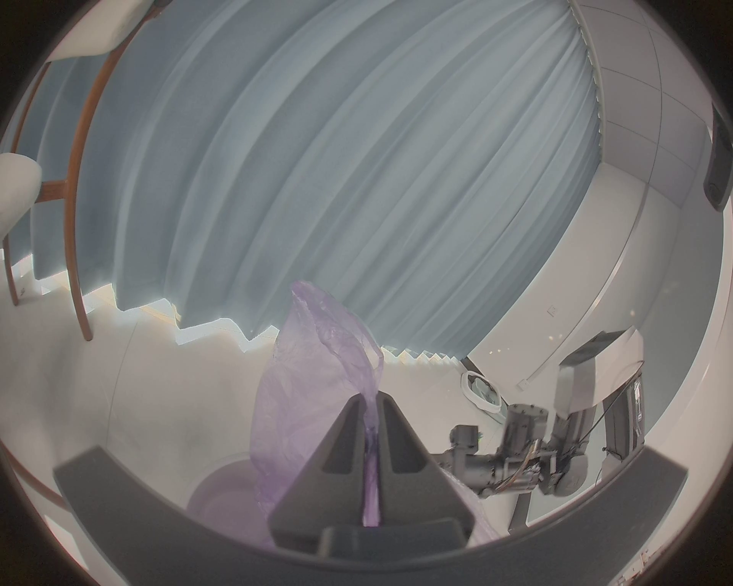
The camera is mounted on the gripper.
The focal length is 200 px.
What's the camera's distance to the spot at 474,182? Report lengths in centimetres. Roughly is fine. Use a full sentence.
The spot at 474,182 has a depth from the camera of 58cm.
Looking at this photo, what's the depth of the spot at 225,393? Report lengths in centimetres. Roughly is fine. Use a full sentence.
The camera sees the spot at 225,393 at a depth of 44cm.
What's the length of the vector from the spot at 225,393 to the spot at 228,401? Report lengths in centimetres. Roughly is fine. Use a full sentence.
The segment joining the spot at 225,393 and the spot at 228,401 has a length of 3cm.
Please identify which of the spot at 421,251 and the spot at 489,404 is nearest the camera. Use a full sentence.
Looking at the spot at 421,251 and the spot at 489,404, what sits nearer the lens is the spot at 421,251.
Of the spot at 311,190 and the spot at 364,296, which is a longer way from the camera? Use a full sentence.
Checking the spot at 311,190 against the spot at 364,296, the farther from the camera turns out to be the spot at 364,296.
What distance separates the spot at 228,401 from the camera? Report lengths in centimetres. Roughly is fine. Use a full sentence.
The z-distance from the camera to the spot at 228,401 is 42cm.
